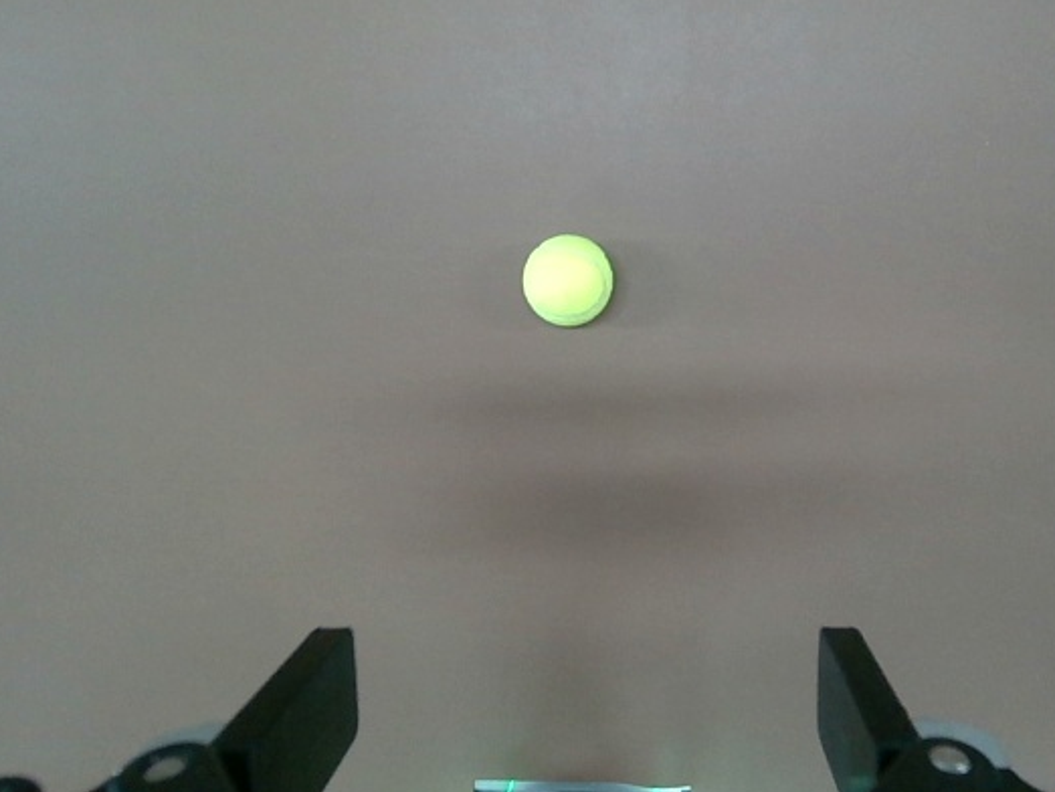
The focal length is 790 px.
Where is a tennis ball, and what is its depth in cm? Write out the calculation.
Position in the image: (566, 279)
Endpoints: (568, 235), (568, 326)
Apparent size = 326 − 235 = 91 px
Actual size ≈ 6.5 cm
Distance = focal length × actual size / apparent size = 790 × 6.5 / 91 = 56.4 cm
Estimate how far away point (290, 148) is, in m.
0.595
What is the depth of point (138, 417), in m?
0.638
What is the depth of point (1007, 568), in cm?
63.9
